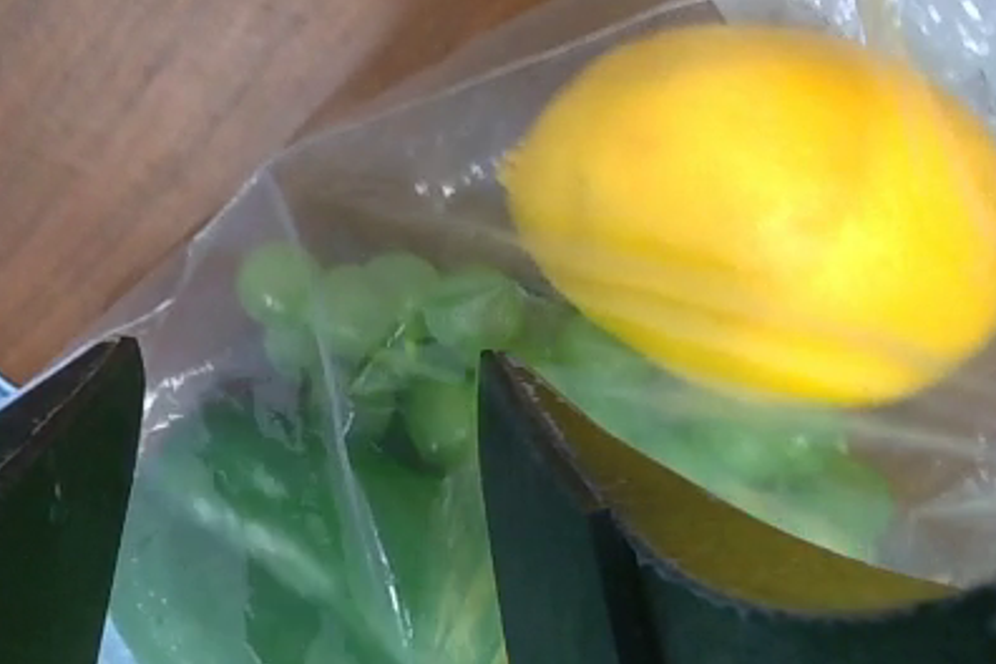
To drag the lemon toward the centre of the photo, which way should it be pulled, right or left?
Left
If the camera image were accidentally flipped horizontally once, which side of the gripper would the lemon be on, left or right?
Left
